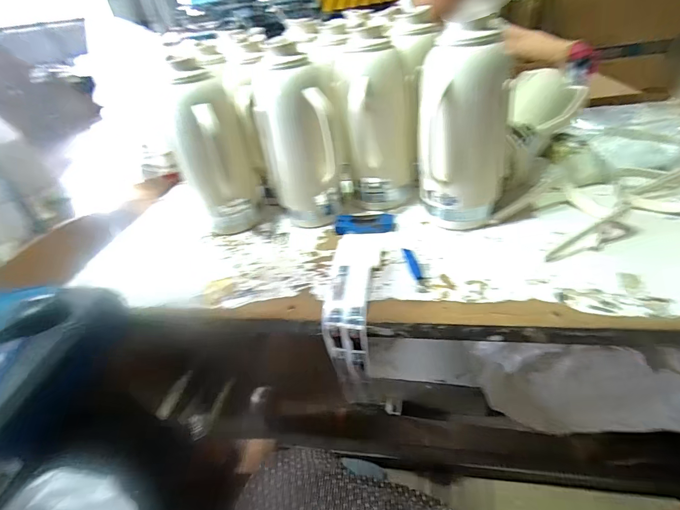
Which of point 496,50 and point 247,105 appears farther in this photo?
point 247,105

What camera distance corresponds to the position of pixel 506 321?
55.9 centimetres

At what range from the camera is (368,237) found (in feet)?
2.482

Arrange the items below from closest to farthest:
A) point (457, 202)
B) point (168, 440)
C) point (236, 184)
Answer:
point (457, 202) → point (236, 184) → point (168, 440)

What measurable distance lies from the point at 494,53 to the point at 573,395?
2.207 ft

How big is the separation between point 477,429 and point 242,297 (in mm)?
725

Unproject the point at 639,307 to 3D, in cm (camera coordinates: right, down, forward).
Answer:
(44.5, 7.8, 53.1)

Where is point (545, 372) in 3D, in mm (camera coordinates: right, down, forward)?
(433, 247, 751)

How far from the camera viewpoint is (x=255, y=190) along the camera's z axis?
885 mm

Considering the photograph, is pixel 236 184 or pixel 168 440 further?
pixel 168 440

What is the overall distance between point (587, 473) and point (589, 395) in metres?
0.283

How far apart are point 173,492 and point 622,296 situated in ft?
3.838

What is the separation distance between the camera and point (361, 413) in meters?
0.999

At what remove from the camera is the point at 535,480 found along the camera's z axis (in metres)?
0.824

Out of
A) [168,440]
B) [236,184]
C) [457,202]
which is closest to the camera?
[457,202]

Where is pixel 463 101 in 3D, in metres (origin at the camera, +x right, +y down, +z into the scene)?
(0.213, -0.264, 0.615)

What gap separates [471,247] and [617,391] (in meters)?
0.405

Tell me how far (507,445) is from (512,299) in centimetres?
56.2

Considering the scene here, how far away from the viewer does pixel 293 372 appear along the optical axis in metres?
1.366

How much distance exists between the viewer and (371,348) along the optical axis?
3.504 feet

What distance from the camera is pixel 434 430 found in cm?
98.9

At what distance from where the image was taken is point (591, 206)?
0.720 metres
